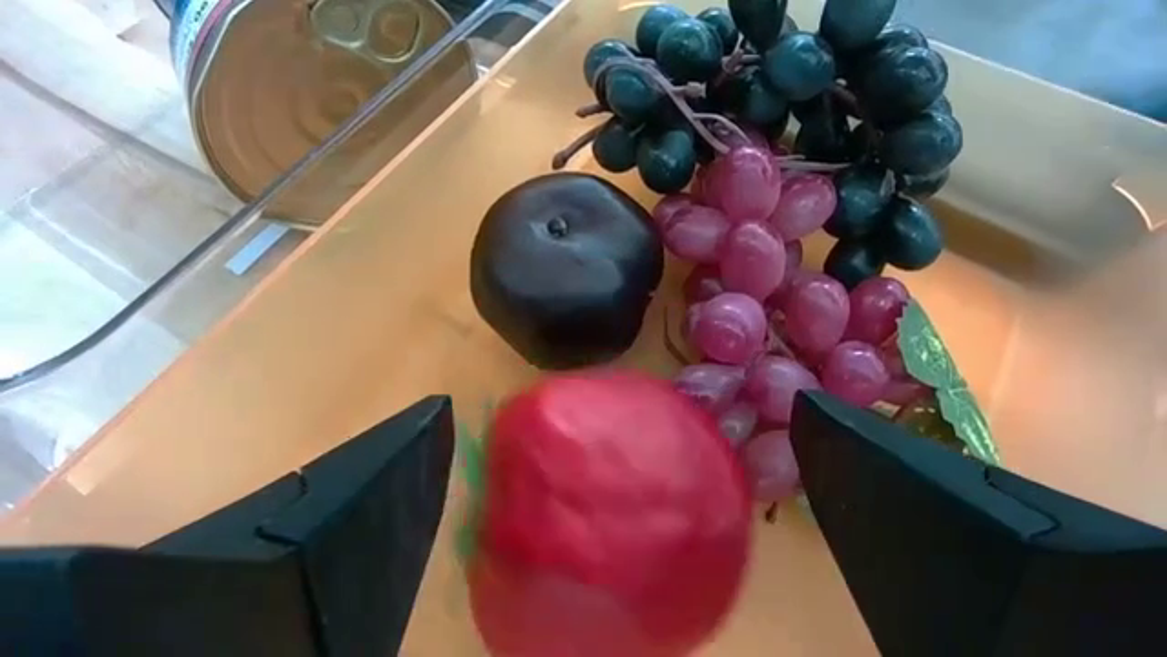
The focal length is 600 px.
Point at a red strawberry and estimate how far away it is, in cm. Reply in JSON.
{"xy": [606, 568], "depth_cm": 11.2}
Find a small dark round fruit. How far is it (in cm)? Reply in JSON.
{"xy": [569, 254], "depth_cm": 15.4}
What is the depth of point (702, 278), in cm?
16.6
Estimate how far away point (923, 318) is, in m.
0.153
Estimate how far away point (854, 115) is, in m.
0.167
